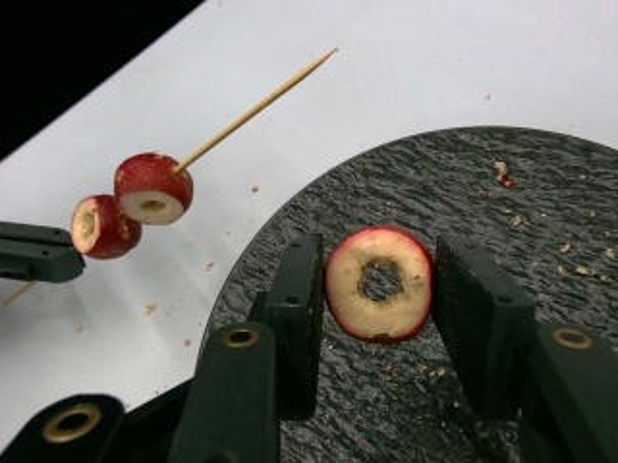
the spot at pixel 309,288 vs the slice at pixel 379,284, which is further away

the slice at pixel 379,284

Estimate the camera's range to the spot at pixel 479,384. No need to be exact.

7 cm

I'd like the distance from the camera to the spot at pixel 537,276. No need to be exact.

16 cm

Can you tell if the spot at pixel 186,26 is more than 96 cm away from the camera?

no

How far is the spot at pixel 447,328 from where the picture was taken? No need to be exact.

9 cm

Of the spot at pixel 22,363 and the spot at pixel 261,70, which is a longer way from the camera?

the spot at pixel 261,70

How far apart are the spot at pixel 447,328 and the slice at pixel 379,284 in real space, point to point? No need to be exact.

9 cm

